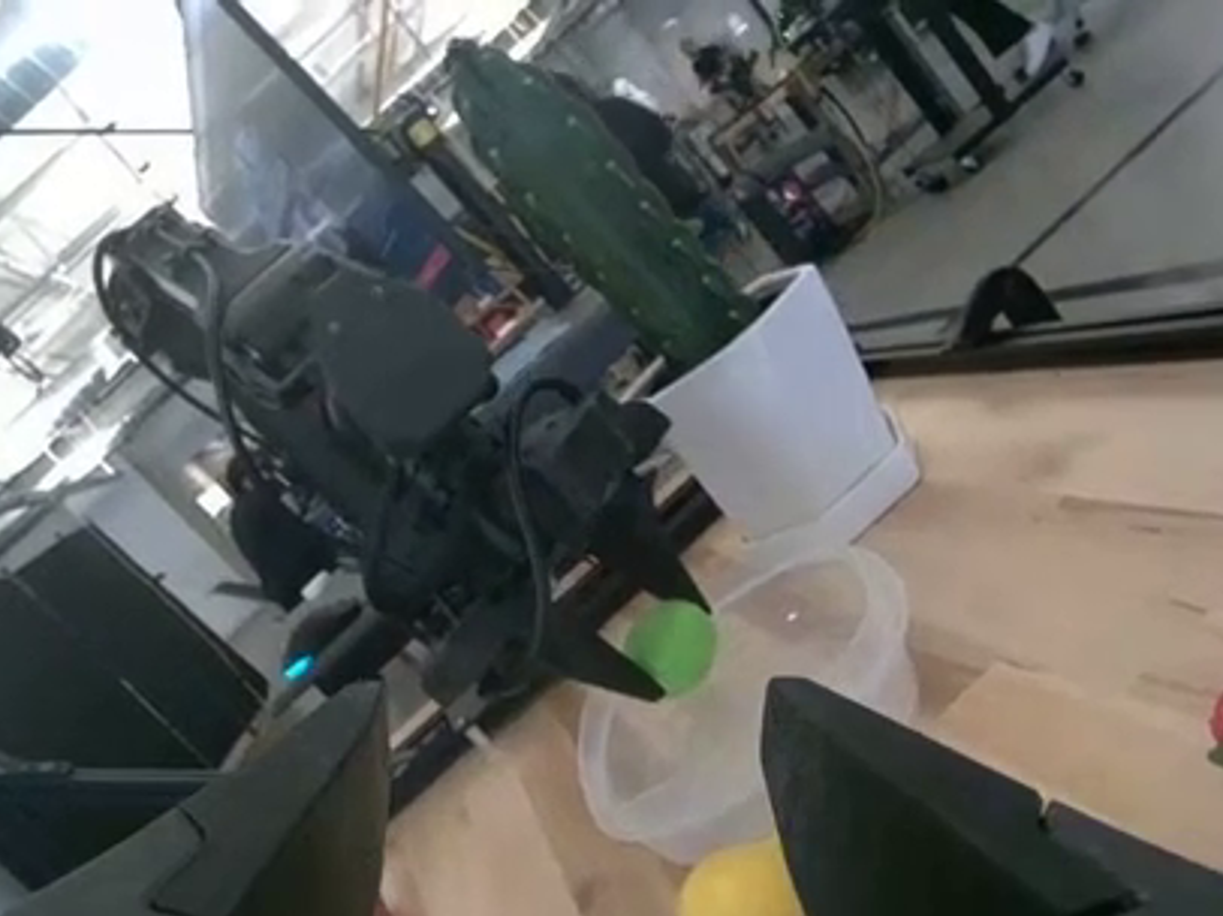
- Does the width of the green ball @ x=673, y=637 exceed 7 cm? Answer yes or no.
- no
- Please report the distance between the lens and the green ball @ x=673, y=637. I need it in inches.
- 18.6 in
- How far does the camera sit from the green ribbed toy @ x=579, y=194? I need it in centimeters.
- 55.5 cm
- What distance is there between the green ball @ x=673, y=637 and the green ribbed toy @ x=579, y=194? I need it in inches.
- 10.3 in
